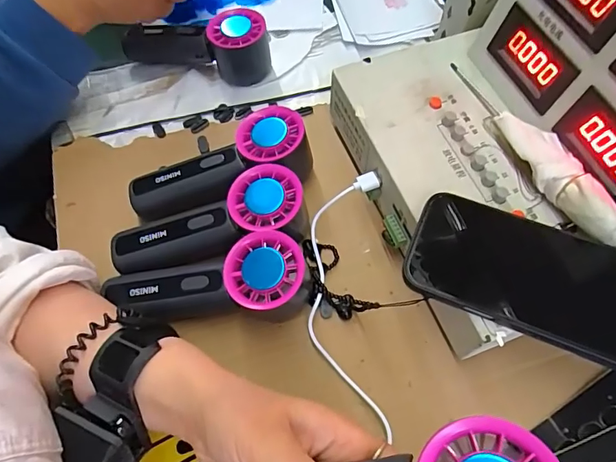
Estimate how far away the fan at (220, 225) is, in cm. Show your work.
Edge pixels: (112, 238), (303, 198)
Actual size ≈ 15.7 cm
Size in the image = √((303 - 112)² + (238 - 198)²) = 195 px
Focal length ≈ 440 px
Depth = focal length · actual size / size in the image = 440 · 15.7 / 195 = 35.4 cm
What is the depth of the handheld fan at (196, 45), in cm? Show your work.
Edge pixels: (126, 56), (268, 32)
Actual size ≈ 14.7 cm
Size in the image = √((268 - 126)² + (56 - 32)²) = 144 px
Depth = focal length · actual size / size in the image = 440 · 14.7 / 144 = 44.9 cm
